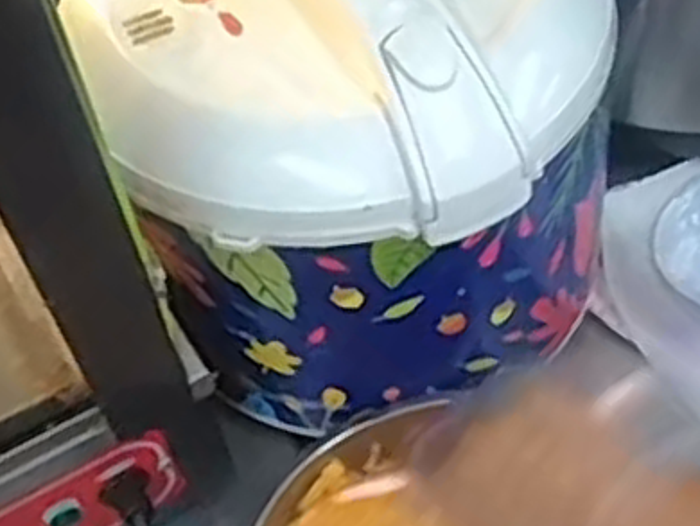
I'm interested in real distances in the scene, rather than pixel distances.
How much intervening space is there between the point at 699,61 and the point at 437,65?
0.294 meters

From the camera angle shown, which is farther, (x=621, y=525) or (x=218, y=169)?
(x=218, y=169)

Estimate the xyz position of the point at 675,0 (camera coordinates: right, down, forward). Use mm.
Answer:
(186, -150, 637)

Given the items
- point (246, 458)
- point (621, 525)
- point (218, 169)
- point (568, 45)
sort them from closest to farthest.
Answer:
1. point (621, 525)
2. point (218, 169)
3. point (568, 45)
4. point (246, 458)

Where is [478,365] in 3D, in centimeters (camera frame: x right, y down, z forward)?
(6.3, 5.0, 55.6)

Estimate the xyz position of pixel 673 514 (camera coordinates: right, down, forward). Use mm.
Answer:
(119, 93, 410)

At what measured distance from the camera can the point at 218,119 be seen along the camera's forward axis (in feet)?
1.543

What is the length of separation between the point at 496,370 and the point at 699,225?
0.165 m

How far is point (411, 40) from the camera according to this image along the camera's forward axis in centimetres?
44.4

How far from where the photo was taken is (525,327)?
0.568m

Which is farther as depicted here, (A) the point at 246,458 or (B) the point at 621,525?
(A) the point at 246,458

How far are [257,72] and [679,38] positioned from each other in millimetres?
299

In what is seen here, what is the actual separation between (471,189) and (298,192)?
6.8 centimetres

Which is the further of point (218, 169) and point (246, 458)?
point (246, 458)

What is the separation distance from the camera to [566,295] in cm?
57.4

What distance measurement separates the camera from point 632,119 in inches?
26.96

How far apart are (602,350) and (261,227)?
10.34 inches

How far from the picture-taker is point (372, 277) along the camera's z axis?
48.8 centimetres

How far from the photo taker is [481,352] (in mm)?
556

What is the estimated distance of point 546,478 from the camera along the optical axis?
0.437 metres

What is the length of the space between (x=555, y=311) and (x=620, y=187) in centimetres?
16.6

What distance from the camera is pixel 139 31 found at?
49.3cm

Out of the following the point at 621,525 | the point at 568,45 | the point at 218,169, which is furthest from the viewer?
the point at 568,45
